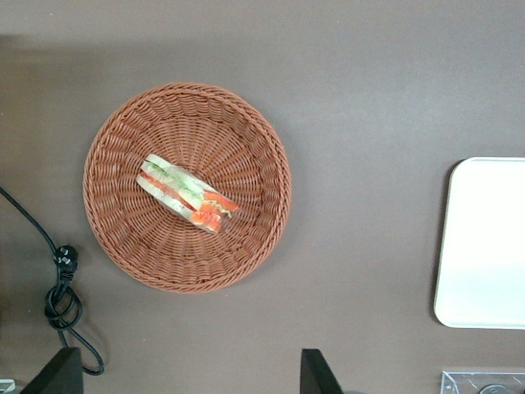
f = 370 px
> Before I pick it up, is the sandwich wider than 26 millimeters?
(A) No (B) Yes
(B)
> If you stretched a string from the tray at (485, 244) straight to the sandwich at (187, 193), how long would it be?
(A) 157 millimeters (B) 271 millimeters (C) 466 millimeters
(C)
